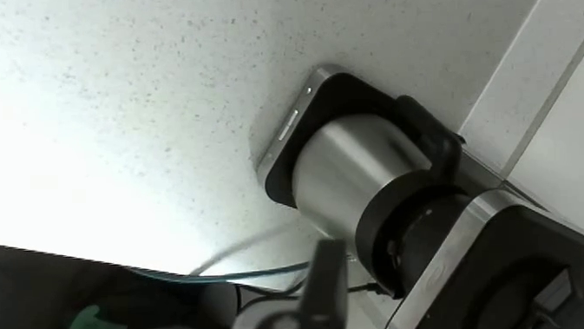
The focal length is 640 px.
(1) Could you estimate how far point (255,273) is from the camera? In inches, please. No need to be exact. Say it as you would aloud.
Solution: Thirty-four inches.
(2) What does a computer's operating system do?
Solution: It manages the computer's hardware and lets other programs run.
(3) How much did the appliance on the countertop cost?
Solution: Can't tell from the photo.
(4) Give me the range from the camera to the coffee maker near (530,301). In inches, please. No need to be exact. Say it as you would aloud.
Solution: Twenty-two inches.
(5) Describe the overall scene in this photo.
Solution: A black and silver appliance with a metal jug-like container sits on a pale speckled countertop, close to a light tiled wall. The view is tilted, with bright light washing out the left side of the counter. Cables and a blurry grey object appear near the bottom, beside a dark area below the counter's edge.
